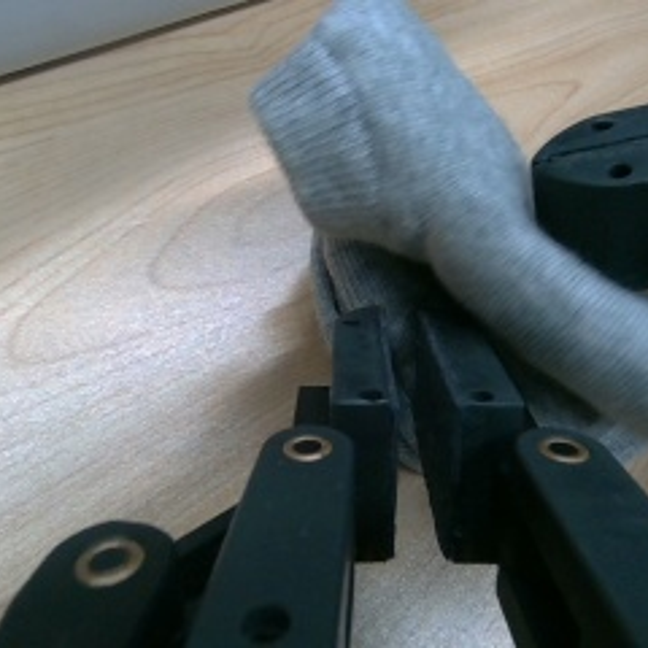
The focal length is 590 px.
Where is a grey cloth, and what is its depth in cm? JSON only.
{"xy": [392, 141], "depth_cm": 7.7}
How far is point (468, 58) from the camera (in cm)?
20.0
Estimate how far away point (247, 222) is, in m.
0.133
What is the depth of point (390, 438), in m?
0.063
